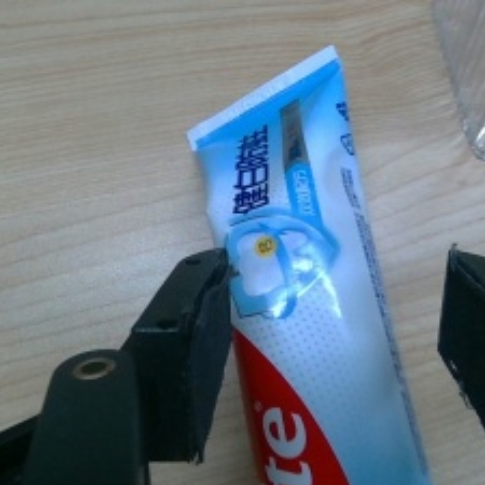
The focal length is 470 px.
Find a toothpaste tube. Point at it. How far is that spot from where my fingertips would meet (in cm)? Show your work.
Where the fingertips would meet: at (333, 290), depth ≈ 11.4 cm
Toothpaste tube: at (333, 427), depth ≈ 10.1 cm
Forward = object depth - fingertip depth = 10.1 - 11.4 = -1.3 cm
Right of the fingertips ≈ -0.1 cm
Down from the fingertips ≈ 2.9 cm
Distance = √(forward² + right² + down²) = √((-1.3)² + (-0.1)² + 2.9²) = 3.2 cm
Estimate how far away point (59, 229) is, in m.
0.15
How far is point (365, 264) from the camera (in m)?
0.12
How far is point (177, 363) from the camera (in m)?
0.07
